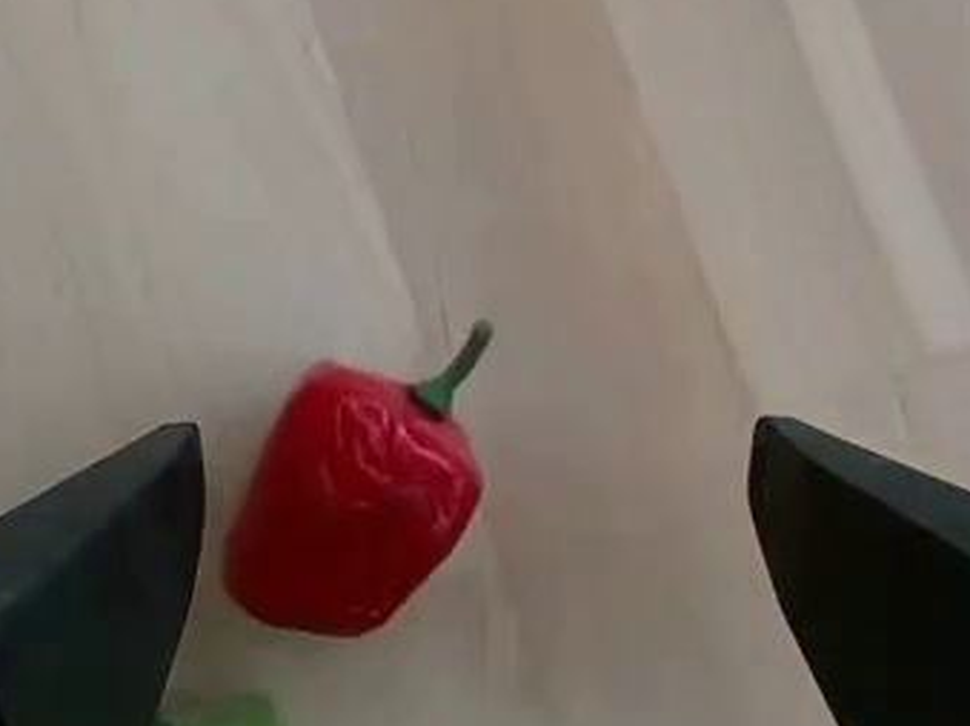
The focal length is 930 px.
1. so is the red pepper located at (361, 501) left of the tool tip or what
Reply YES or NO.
YES
